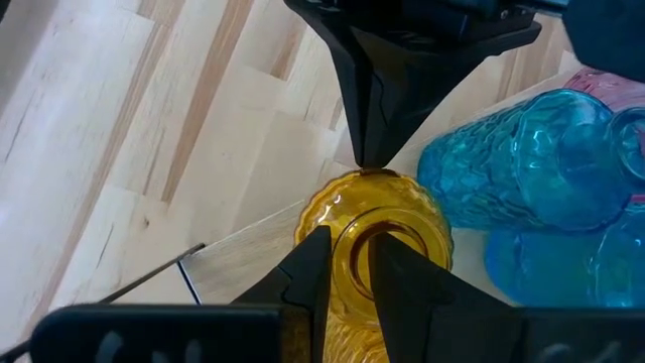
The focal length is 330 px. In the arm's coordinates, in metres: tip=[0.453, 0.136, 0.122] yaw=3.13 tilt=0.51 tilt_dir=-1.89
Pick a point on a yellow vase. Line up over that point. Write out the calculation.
Yellow vase: pixel (373, 202)
Where the gripper would land: (354, 241)
Error right in the picture ~ 0.007 m
Error up in the picture ~ 0.013 m
Picture right, in the arm's axes = (cos(yaw), sin(yaw)) = (cos(3.13), sin(3.13)) = (-1.000, 0.012)
Picture up, in the arm's axes = (-sin(yaw), cos(yaw)) = (-0.012, -1.000)
Move = error right * picture right + error up * picture up = 0.007 * (-1.000, 0.012) + 0.013 * (-0.012, -1.000) = (-0.007, -0.013) m
New position = tip + move = (0.453, 0.136) + (-0.007, -0.013) = (0.446, 0.123) m
Length of the move = sqrt((-0.007)**2 + (-0.013)**2) = 0.015 m
Lined up before the move (within 0.02 m)? 0.015 < 0.02, so yes
